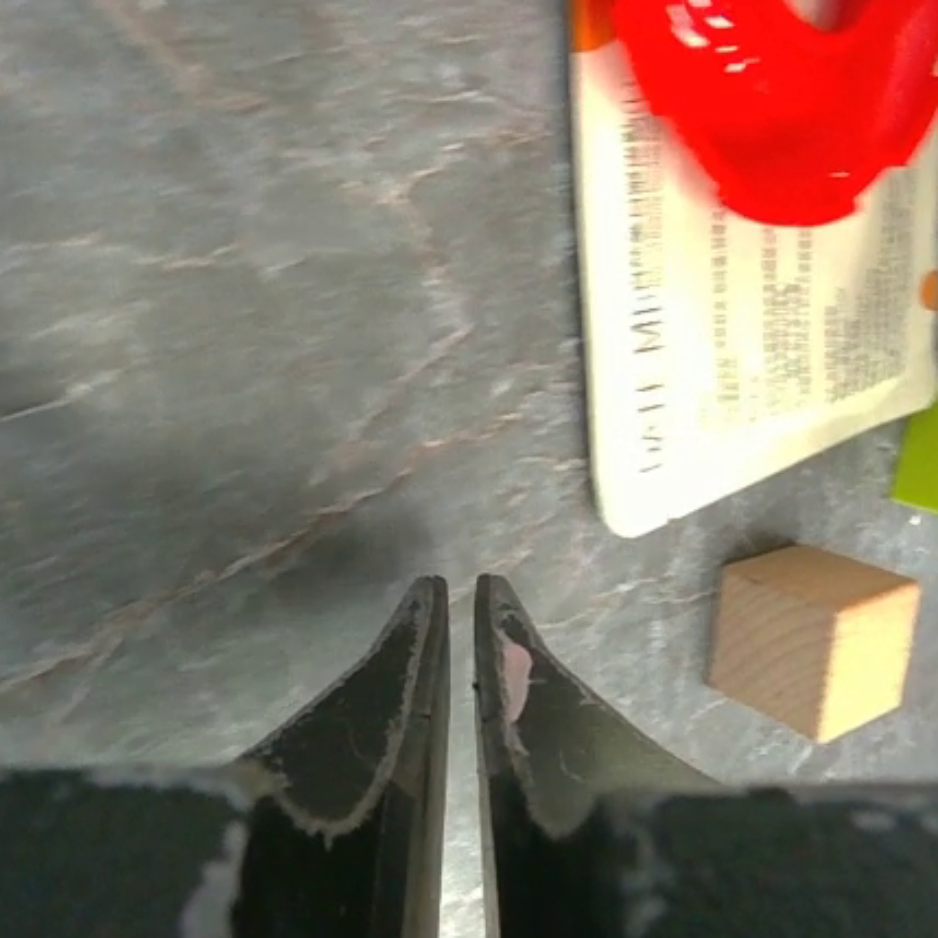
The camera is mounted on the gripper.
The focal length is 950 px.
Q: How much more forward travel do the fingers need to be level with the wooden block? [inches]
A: The forward distance from the fingertips along the gripper's axis to the wooden block is 0.6 inches.
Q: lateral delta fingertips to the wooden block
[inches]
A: The left-right offset of the wooden block with respect to the end effector is 2.7 inches to the right.
